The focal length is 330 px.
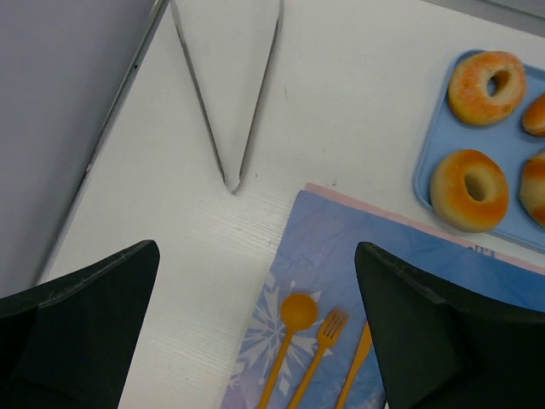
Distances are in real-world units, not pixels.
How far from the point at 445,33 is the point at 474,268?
0.307 meters

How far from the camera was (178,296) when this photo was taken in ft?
1.274

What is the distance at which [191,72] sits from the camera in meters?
0.430

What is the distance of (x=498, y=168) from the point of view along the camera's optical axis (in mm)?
372

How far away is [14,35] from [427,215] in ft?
1.524

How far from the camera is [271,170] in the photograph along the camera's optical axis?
41.1 cm

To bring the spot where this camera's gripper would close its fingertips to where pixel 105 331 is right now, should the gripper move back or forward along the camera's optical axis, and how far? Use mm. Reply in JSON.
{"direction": "back", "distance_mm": 46}

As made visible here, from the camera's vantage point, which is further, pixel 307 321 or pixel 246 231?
pixel 246 231

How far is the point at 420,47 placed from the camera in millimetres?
434

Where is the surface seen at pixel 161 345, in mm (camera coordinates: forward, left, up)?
(379, 124, -156)

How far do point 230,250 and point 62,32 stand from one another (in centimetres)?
29.4

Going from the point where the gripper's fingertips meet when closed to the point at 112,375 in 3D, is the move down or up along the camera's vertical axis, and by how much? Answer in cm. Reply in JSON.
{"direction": "down", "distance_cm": 3.8}

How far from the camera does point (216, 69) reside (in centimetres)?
43.2

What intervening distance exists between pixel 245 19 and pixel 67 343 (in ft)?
1.512

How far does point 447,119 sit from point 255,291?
1.046 ft

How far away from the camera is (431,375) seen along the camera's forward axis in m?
0.080

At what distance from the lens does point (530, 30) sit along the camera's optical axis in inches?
17.25

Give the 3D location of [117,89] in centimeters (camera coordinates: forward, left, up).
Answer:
(43.4, 19.9, 15.8)

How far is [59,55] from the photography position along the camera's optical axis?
351 millimetres

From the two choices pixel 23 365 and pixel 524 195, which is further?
pixel 524 195

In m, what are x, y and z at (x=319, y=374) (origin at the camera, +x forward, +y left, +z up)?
(0.371, -0.057, -0.185)

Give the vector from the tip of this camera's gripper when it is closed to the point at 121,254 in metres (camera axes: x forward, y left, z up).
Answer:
(-0.025, 0.050, 0.000)

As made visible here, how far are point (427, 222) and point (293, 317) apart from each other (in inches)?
7.68

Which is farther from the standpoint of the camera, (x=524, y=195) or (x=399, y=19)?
(x=399, y=19)

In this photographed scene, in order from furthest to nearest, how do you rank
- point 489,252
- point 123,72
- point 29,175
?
point 123,72, point 489,252, point 29,175

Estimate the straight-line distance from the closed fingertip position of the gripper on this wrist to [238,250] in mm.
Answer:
251

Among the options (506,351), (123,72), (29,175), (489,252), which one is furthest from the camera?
(123,72)
